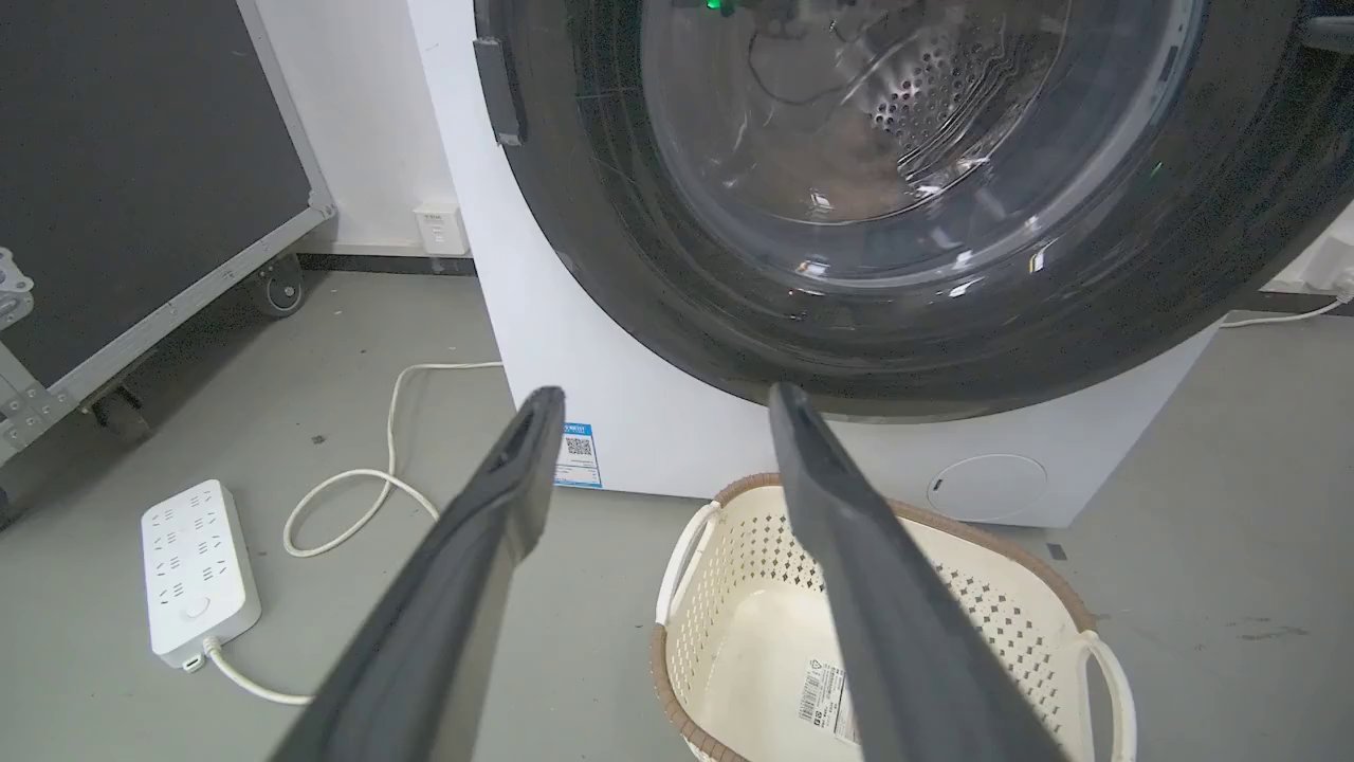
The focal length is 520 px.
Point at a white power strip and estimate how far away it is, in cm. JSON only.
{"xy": [204, 606], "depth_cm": 52.6}
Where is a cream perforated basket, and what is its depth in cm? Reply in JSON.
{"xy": [745, 657], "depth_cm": 49.4}
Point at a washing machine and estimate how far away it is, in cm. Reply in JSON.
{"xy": [933, 207], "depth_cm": 39.3}
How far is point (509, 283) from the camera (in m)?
0.452
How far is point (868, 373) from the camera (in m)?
0.405
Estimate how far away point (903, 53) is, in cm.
34.0
